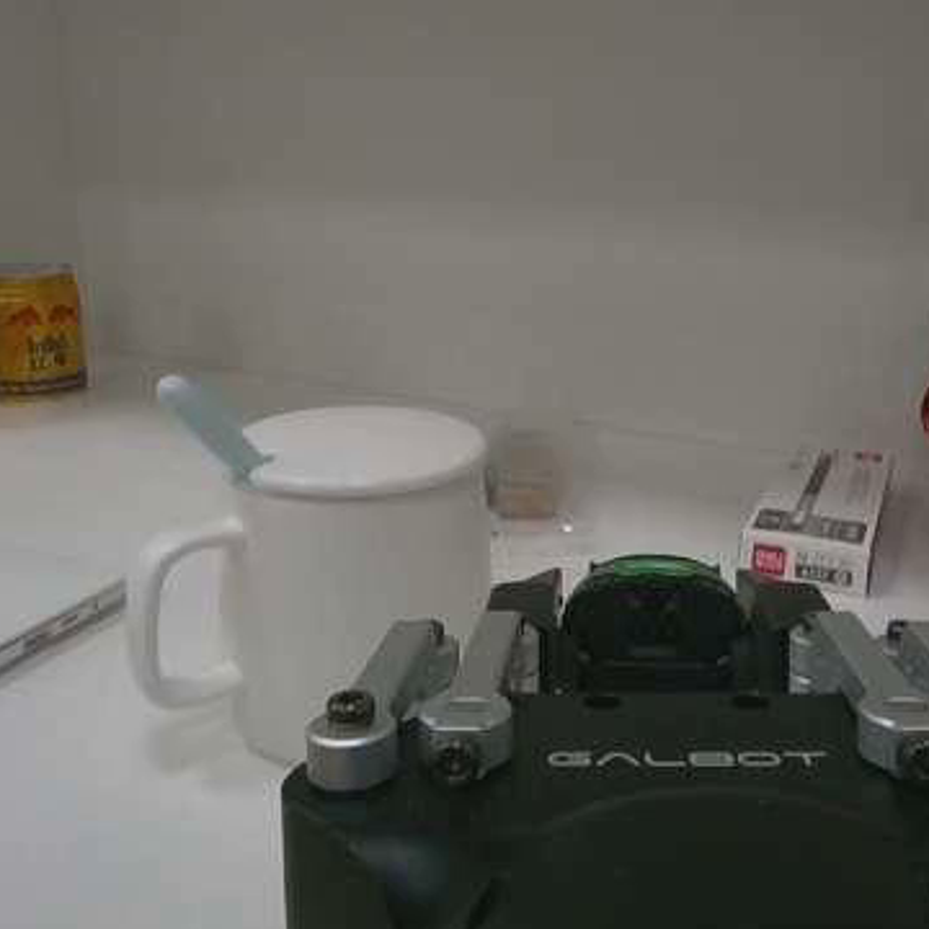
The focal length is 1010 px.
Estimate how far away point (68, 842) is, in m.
0.28
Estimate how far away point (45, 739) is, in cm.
32.8
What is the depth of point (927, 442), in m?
0.60
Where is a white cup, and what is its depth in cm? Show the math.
Position in the image: (352, 535)
Edges: (213, 698), (454, 419)
Apparent span = √((454 − 213)² + (698 − 419)²) = 369 px
Physical span ≈ 11.8 cm
Distance = focal length × physical span / apparent span = 1010 × 11.8 / 369 = 32.3 cm
